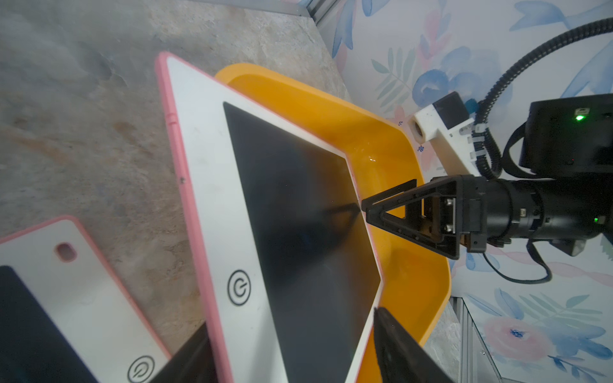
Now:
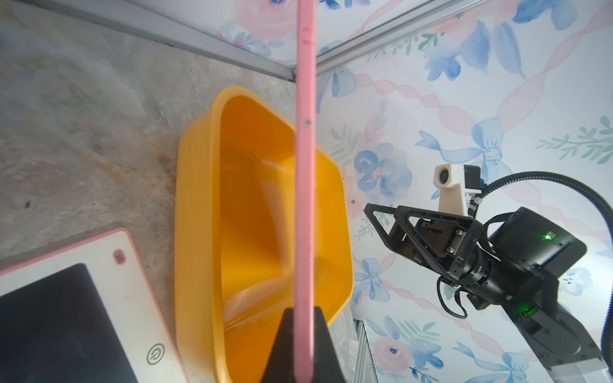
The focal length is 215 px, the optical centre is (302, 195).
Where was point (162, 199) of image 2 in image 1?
[128, 176]
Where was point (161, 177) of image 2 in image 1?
[124, 149]
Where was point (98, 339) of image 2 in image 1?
[47, 359]
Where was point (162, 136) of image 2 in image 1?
[117, 99]
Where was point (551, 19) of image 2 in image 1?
out of view
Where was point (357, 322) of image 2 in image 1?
[454, 299]
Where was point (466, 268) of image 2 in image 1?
moved
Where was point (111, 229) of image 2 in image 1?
[49, 219]
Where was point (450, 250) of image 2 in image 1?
moved
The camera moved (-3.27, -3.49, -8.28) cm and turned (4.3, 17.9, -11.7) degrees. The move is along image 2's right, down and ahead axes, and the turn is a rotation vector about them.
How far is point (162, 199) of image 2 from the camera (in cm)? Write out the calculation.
Match in image 1: (128, 176)
Lens distortion: small
Without the rotation = (128, 176) rotated by (-4.3, -17.9, 11.7) degrees = (-12, 131)
Disparity in x = -12 − 162 = -174 px
Pixels from centre = -12 − 302 = -314 px
Depth = (focal length × move right − pixels from centre × move ahead) ÷ disparity = (215 × (-3.27) − (-314) × (-8.28)) ÷ (-174) = (-703.05 − 2599.92) ÷ (-174) = -3302.97 ÷ (-174) = 19.0 cm
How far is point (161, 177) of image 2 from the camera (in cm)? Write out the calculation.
Match in image 1: (124, 149)
Lens distortion: small
Without the rotation = (124, 149) rotated by (-4.3, -17.9, 11.7) degrees = (-7, 94)
Disparity in x = -7 − 161 = -168 px
Pixels from centre = -7 − 302 = -309 px
Depth = (focal length × move right − pixels from centre × move ahead) ÷ disparity = (215 × (-3.27) − (-309) × (-8.28)) ÷ (-168) = (-703.05 − 2558.52) ÷ (-168) = -3261.57 ÷ (-168) = 19.4 cm
